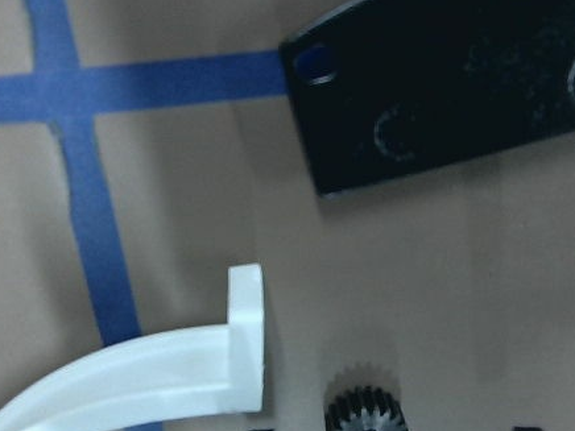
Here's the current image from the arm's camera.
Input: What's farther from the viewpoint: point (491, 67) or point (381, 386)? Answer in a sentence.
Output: Checking point (491, 67) against point (381, 386), the farther from the camera turns out to be point (381, 386).
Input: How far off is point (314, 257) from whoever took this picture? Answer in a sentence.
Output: The distance from the camera to point (314, 257) is 6 inches.
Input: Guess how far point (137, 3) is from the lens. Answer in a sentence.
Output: The estimated depth of point (137, 3) from the camera is 5 inches.
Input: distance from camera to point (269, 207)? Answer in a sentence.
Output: From the viewpoint of this photo, point (269, 207) is 6 inches away.
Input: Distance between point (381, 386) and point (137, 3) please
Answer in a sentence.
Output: The vector from point (381, 386) to point (137, 3) has a length of 4 inches.
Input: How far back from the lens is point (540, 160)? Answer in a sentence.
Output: The distance between the camera and point (540, 160) comes out to 6 inches.
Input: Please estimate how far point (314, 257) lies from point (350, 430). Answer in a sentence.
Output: Point (314, 257) and point (350, 430) are 2 inches apart.
